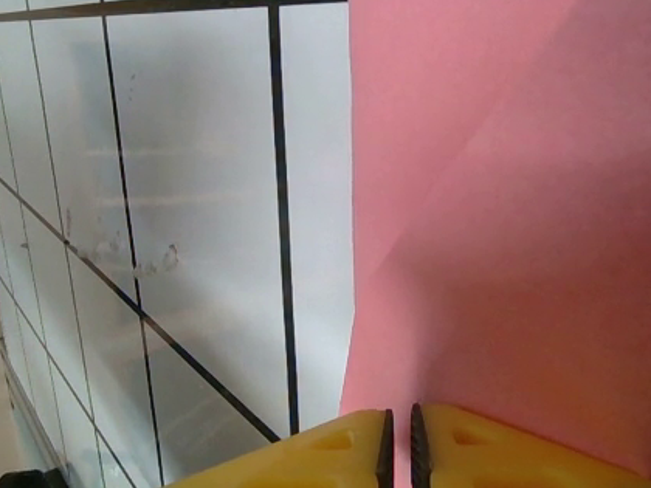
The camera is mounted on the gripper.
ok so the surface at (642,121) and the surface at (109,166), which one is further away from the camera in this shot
the surface at (109,166)
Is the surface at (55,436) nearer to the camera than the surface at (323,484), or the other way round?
the surface at (323,484)
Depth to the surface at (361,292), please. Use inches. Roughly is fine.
4 in
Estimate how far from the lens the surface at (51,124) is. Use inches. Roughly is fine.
11 in
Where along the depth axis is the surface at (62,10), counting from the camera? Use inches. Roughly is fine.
9 in
